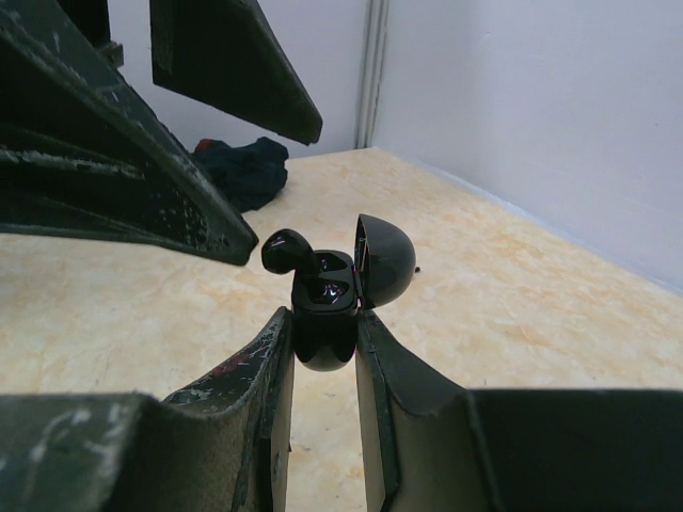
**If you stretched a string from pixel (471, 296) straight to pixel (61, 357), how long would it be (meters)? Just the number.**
0.421

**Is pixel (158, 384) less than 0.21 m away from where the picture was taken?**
no

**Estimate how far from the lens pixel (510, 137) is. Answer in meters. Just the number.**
0.690

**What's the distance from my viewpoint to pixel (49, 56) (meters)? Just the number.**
0.083

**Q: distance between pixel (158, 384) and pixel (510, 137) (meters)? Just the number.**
0.632

